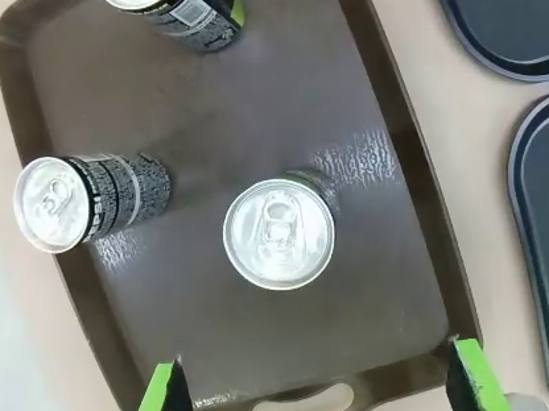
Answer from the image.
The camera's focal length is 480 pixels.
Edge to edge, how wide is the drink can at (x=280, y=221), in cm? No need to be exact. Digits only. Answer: 5
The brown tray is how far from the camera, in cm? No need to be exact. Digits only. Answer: 32
